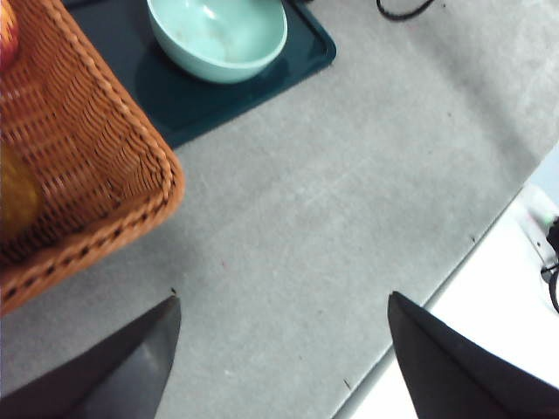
**Would tapping the wicker basket @ [107, 172] from the left move it closer to the middle of the image?**
Yes

**In a selfie-style mirrored version of this photo, is the wicker basket @ [107, 172] on the right side?**
Yes

